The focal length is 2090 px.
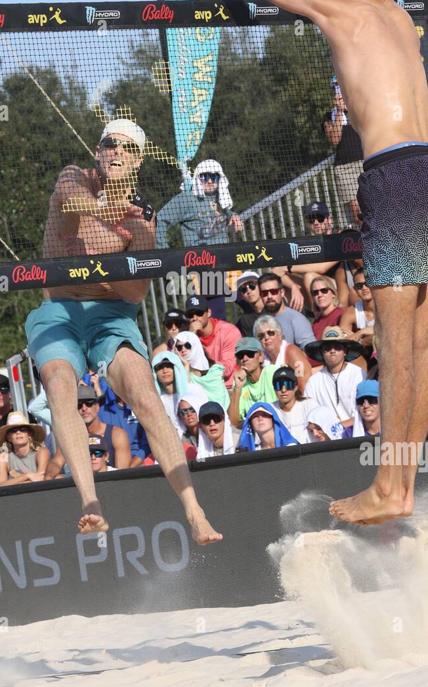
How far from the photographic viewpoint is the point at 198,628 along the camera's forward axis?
1455 centimetres

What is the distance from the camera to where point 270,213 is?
1576 cm

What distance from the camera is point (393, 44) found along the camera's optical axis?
10.1 meters

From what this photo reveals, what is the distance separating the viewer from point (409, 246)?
9.96 m

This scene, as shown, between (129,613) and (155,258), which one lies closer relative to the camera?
(155,258)

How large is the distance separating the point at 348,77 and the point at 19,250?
3150mm

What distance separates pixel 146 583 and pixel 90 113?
12.3ft

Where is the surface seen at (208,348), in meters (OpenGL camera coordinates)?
(-0.05, -0.05, -19.03)

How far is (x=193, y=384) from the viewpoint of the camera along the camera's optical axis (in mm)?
17896

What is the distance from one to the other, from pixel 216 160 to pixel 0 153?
5.33ft

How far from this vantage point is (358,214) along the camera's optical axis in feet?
43.2

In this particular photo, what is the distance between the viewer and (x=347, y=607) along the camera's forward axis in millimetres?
11283

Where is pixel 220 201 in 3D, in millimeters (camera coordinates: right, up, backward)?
(42, 863, -12677)

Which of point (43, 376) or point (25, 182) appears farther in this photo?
point (25, 182)

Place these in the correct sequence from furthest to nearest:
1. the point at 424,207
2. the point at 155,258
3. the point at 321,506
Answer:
1. the point at 321,506
2. the point at 155,258
3. the point at 424,207

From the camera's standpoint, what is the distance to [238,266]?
1226 cm

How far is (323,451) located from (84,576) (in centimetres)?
207

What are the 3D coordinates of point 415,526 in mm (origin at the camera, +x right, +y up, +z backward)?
(1215, -1106, -12664)

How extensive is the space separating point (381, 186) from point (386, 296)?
1.77 feet

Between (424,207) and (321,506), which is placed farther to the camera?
(321,506)

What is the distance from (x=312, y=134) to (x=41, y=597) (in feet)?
15.3

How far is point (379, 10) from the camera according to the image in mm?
10366

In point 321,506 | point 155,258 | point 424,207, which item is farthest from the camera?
point 321,506
